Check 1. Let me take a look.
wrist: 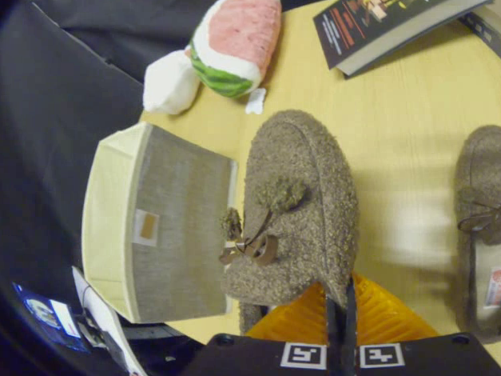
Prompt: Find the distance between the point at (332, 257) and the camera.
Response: 11.7 centimeters.

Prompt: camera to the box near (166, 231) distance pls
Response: 29.7 centimeters.

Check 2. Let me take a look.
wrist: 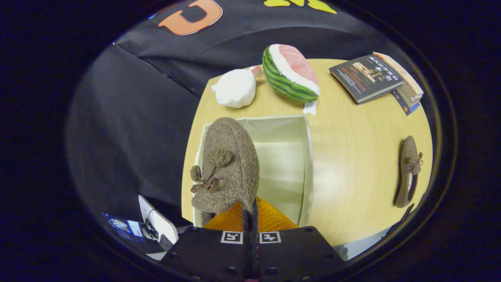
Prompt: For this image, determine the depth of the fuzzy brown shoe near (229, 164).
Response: 13.5 centimeters.

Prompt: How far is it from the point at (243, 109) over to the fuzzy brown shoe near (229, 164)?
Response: 33.1 centimeters.

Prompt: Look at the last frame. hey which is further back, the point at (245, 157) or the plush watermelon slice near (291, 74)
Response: The plush watermelon slice near (291, 74).

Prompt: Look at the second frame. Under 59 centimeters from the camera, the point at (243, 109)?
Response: Yep.

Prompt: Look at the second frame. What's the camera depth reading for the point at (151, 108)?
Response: 58.4 centimeters.

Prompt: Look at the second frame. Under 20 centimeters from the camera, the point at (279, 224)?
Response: Yep.

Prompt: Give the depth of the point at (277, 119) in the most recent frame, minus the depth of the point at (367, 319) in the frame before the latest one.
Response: 10.4 centimeters.

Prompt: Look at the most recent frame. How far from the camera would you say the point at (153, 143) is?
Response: 65.0 centimeters.

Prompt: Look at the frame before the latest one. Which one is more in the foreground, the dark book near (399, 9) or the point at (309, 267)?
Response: The point at (309, 267).

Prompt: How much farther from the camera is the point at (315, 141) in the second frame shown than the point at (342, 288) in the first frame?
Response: 19.1 centimeters.

